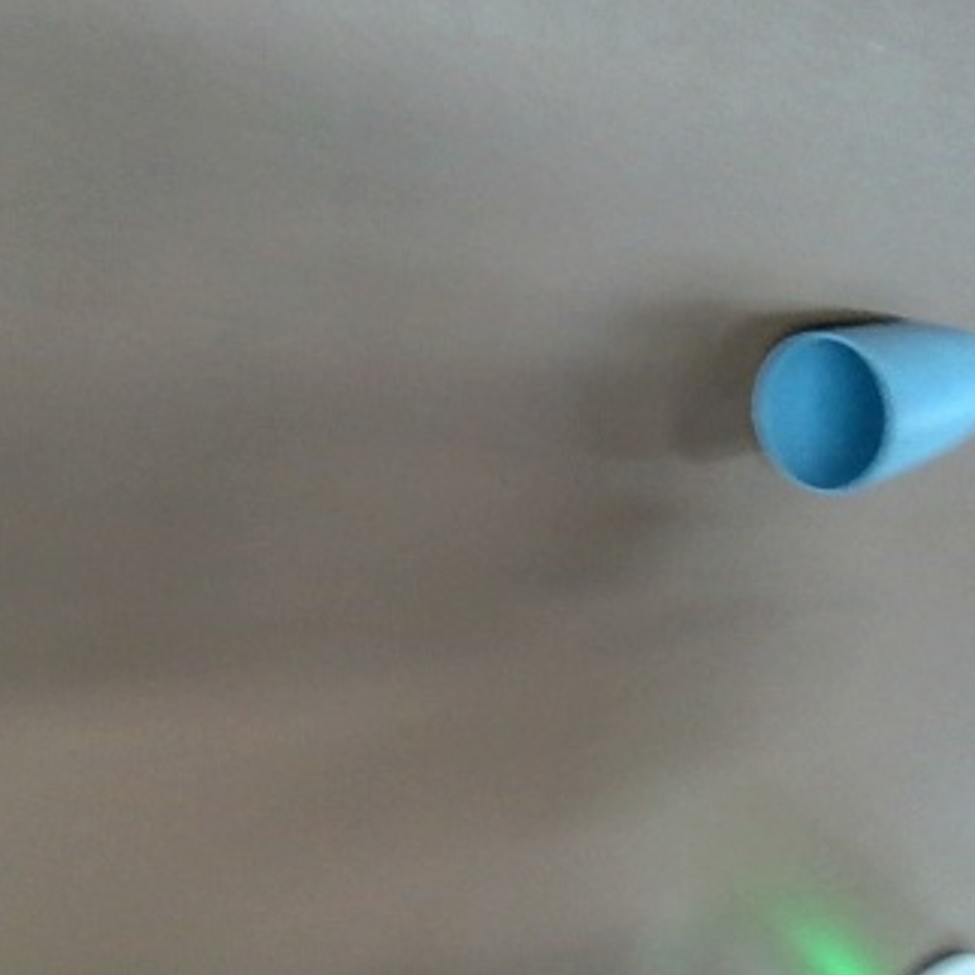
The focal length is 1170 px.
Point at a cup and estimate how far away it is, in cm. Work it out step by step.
Pixel: (861, 399)
Edges: (871, 323), (886, 479)
Apparent size = √((886 − 871)² + (479 − 323)²) = 157 px
True size ≈ 7.6 cm
Depth = focal length × true size / apparent size = 1170 × 7.6 / 157 = 56.6 cm
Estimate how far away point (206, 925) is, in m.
0.612
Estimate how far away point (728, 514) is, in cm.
62.7
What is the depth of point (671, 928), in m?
0.815
